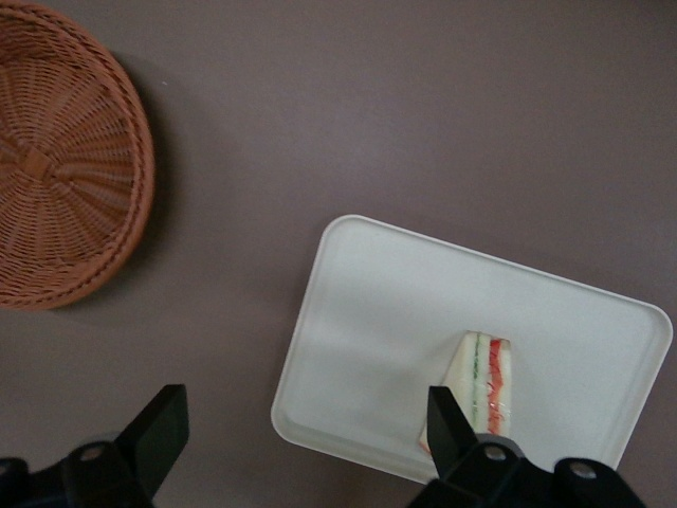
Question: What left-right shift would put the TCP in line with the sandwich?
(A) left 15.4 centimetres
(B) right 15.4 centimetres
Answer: B

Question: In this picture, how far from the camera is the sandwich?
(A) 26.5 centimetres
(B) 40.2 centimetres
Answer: B

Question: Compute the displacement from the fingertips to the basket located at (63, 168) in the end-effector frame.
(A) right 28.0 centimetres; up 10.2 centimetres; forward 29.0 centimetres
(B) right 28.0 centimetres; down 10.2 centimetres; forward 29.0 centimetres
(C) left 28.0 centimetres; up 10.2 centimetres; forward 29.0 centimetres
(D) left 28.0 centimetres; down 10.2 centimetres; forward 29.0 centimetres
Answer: C

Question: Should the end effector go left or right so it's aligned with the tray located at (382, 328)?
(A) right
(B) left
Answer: A

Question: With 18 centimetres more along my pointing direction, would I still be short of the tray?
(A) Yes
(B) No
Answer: A

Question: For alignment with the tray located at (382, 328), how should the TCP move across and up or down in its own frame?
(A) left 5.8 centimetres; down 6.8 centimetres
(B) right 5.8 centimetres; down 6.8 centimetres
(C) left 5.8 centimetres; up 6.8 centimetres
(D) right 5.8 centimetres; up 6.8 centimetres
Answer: B

